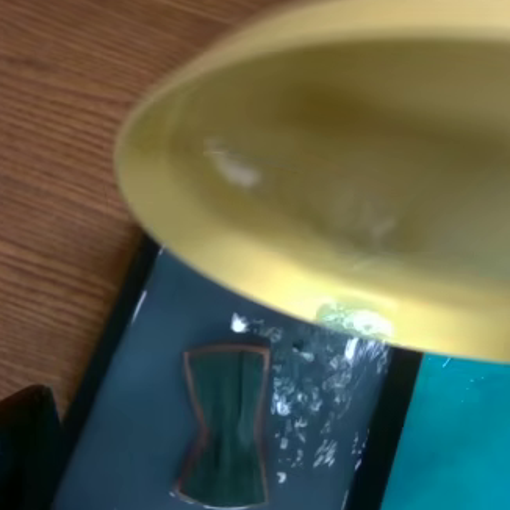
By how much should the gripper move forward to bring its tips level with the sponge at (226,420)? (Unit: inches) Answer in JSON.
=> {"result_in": 6}
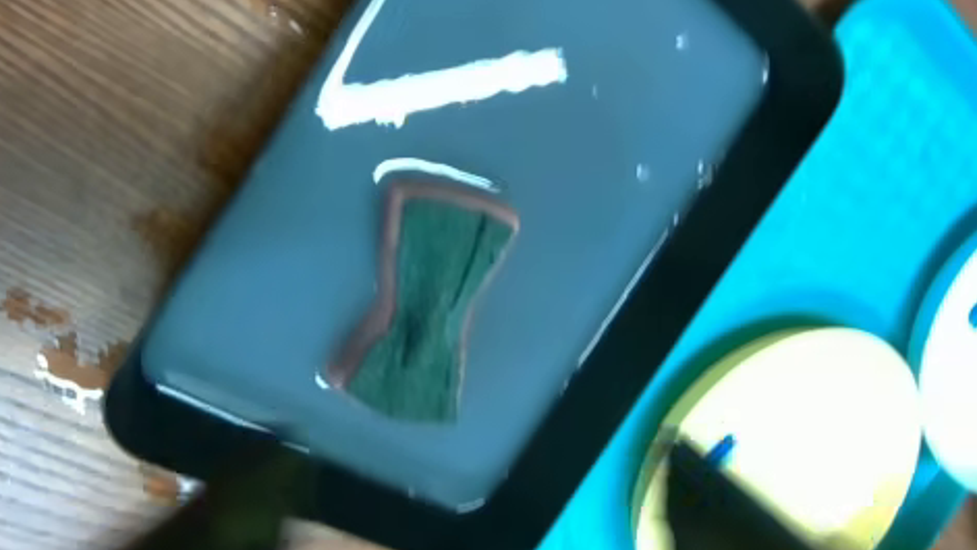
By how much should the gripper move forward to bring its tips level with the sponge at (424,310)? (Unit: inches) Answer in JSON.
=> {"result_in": 6}
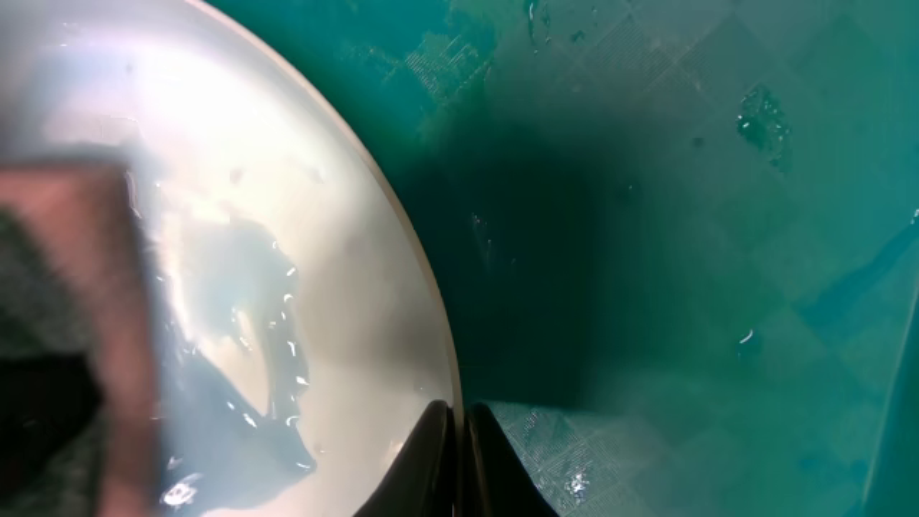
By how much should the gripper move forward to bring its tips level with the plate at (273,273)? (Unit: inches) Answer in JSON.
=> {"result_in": 1}
